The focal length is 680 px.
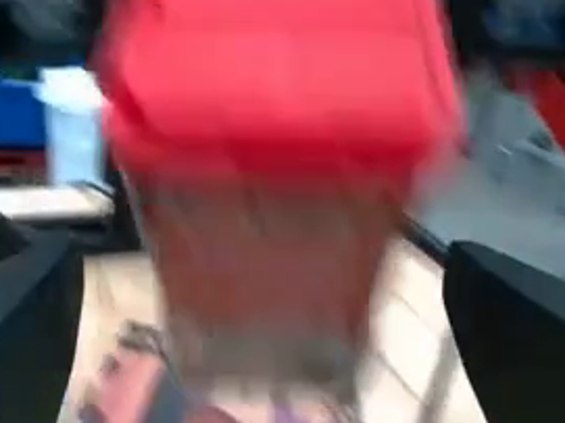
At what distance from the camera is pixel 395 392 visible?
24.71 inches

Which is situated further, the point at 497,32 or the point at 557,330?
the point at 497,32

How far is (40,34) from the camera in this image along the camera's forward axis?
19.3 cm

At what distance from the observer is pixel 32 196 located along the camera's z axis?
83.6 centimetres

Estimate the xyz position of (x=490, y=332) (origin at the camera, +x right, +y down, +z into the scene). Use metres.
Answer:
(0.028, 0.016, 0.098)

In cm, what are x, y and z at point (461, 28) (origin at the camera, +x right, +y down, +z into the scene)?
(4.5, -4.7, 17.4)

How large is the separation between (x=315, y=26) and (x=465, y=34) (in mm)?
93

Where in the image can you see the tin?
(284, 44)

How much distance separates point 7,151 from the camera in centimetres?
201.0

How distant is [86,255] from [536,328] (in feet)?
2.284

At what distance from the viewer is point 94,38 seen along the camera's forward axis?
186 mm

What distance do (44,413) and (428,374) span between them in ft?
2.004

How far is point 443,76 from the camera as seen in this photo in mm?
91

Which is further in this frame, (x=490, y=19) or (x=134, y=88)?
(x=490, y=19)

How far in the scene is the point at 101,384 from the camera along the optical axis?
54.8cm

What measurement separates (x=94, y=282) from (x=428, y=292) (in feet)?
1.227

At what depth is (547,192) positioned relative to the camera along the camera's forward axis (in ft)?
11.162

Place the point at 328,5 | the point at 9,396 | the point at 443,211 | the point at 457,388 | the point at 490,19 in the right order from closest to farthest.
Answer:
the point at 9,396
the point at 328,5
the point at 490,19
the point at 457,388
the point at 443,211
